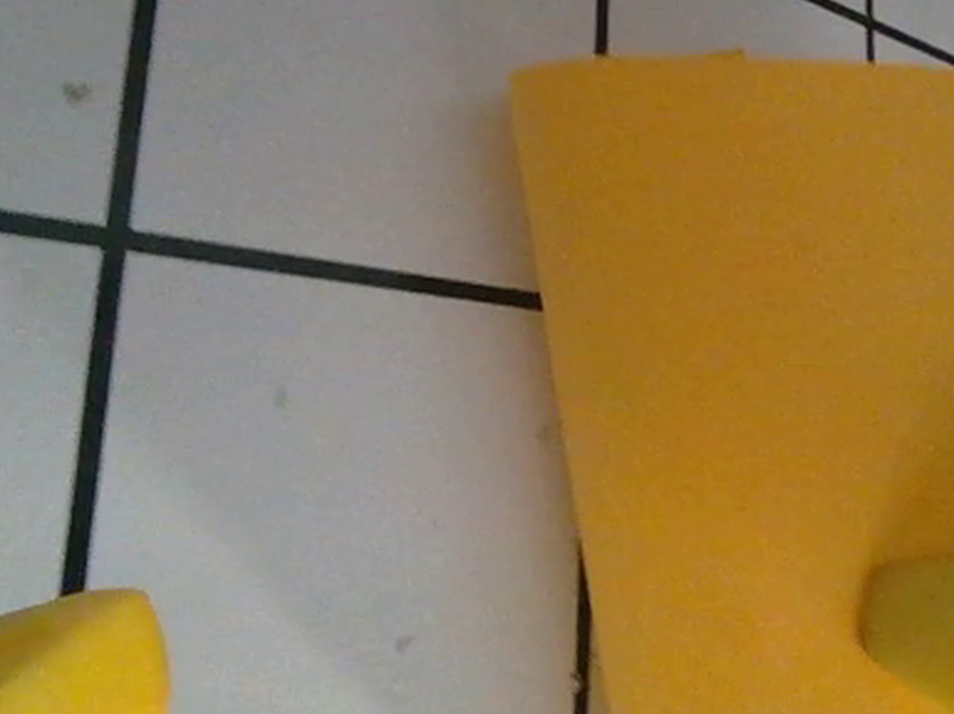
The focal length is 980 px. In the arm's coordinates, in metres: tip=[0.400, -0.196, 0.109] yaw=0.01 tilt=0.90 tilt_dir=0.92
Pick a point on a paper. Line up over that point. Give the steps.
Paper: pixel (791, 378)
Going straight down, the gripper lands at: (256, 570)
Gap right in the image: about 0.079 m
Gap up in the image: about 0.034 m
Image right, in the arm's axes = (cos(yaw), sin(yaw)) = (cos(0.01), sin(0.01)) = (1.000, 0.010)
Image up, in the arm's axes = (-sin(yaw), cos(yaw)) = (-0.010, 1.000)
Move = gap right * image right + gap up * image up = 0.079 * (1.000, 0.010) + 0.034 * (-0.010, 1.000) = (0.079, 0.035) m
New position = tip + move = (0.400, -0.196) + (0.079, 0.035) = (0.479, -0.161) m
Length of the move = sqrt(0.079^2 + 0.035^2) = 0.086 m
Lined up before the move (within 0.02 m)? 0.086 >= 0.02, so no
